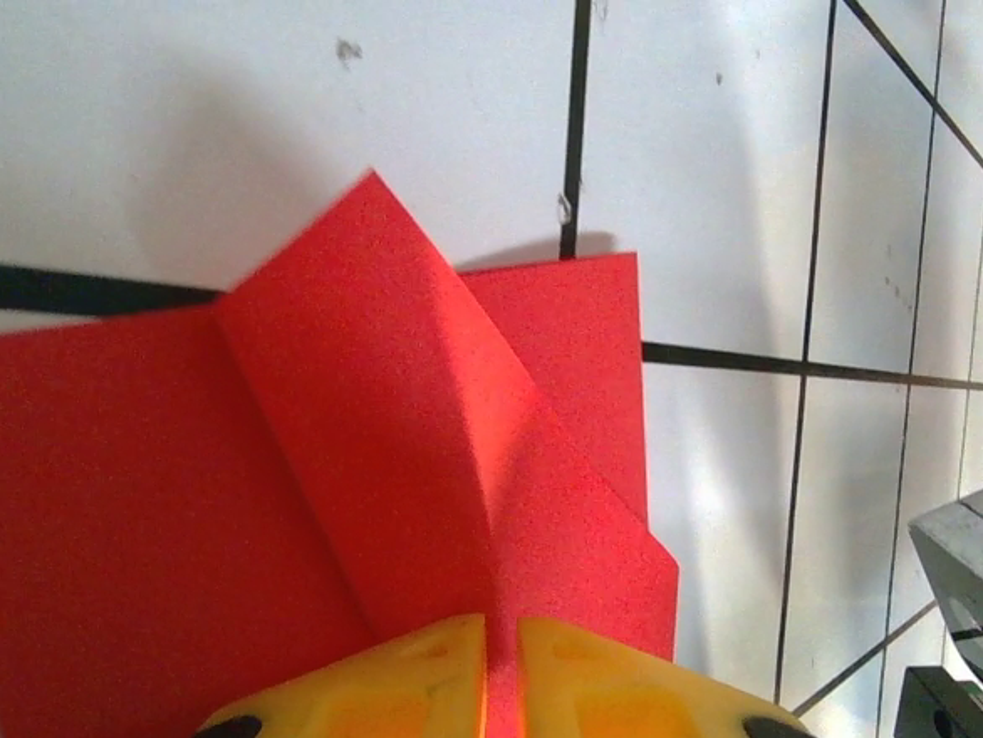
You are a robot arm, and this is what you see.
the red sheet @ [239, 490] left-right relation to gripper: left
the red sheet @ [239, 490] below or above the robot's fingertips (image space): above
